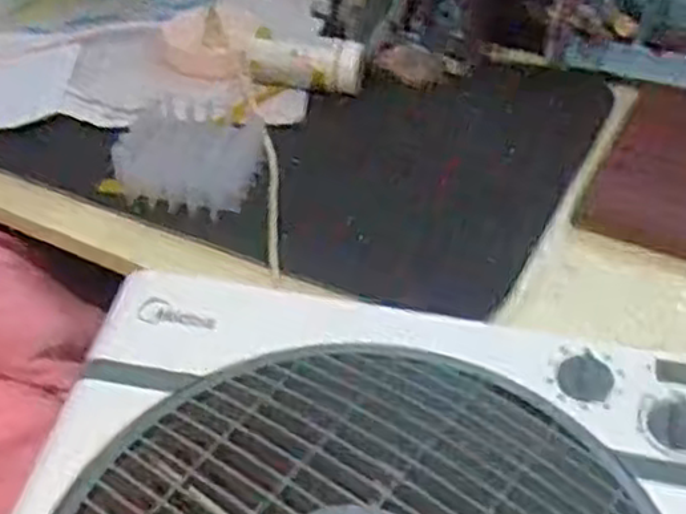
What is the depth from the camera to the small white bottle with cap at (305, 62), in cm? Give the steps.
Edges: (246, 55), (363, 68)
Actual size across the view ≈ 11.2 cm
Apparent size = √((363 − 246)² + (68 − 55)²) = 118 px
Focal length ≈ 910 px
Distance = focal length × actual size / apparent size = 910 × 11.2 / 118 = 86.4 cm
